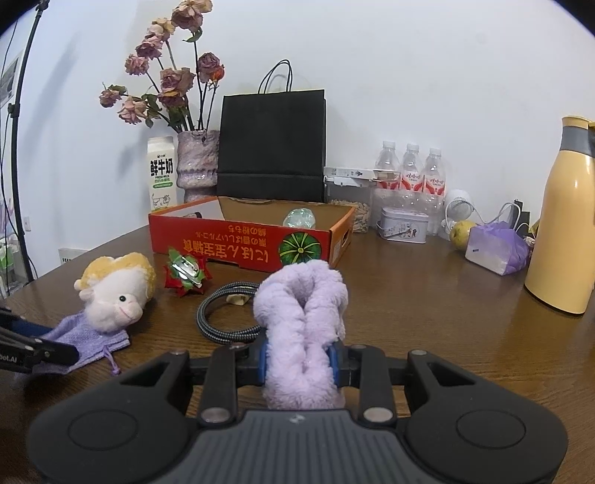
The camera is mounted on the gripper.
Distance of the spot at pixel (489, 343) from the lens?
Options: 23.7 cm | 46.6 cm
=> 23.7 cm
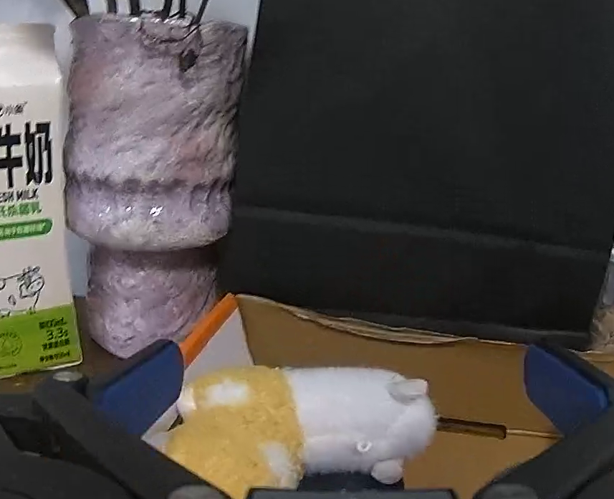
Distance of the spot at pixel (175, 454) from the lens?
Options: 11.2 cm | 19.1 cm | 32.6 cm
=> 19.1 cm
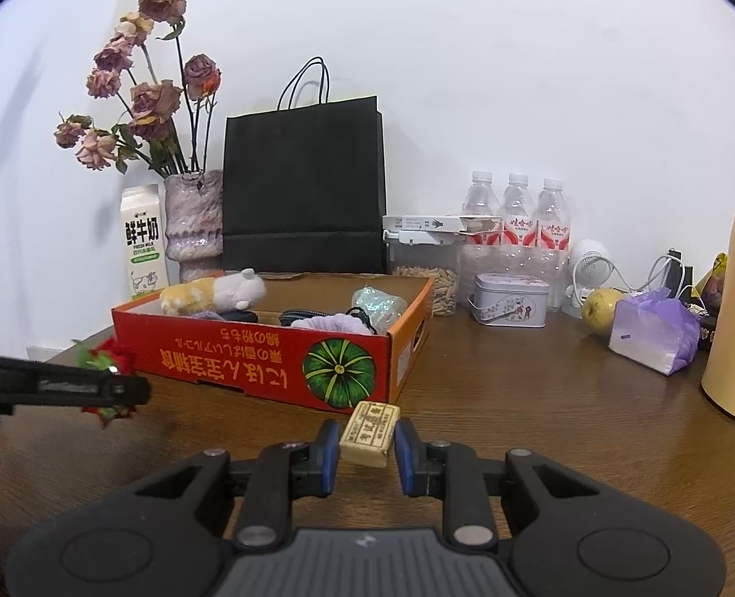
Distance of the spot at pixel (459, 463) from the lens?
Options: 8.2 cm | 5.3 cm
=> 8.2 cm
